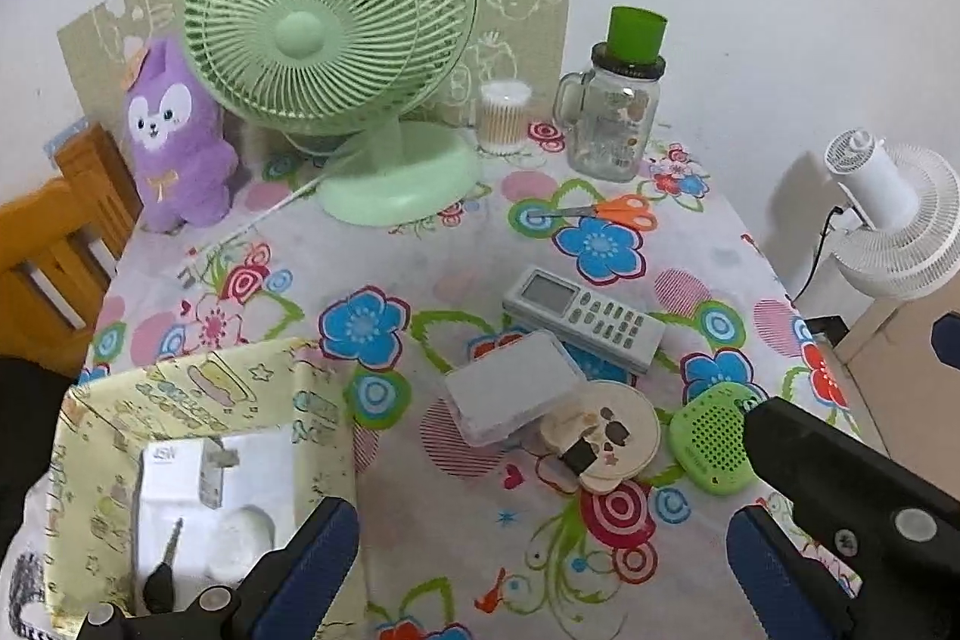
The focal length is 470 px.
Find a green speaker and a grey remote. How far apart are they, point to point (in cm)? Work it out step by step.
Green speaker: at (717, 442), depth ≈ 31.2 cm
Grey remote: at (585, 317), depth ≈ 34.3 cm
Difference in the image plane ≈ 13.0 cm
Depth difference = 34.3 - 31.2 = 3.1 cm
Distance = √(difference in the image plane² + depth difference²) = √(13.0² + 3.1²) = 13.4 cm
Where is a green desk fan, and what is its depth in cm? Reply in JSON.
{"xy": [331, 18], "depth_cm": 19.5}
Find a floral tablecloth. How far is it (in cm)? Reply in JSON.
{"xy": [535, 601], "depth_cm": 25.6}
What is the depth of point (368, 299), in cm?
35.7
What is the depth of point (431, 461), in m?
0.30
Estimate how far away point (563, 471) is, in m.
0.30
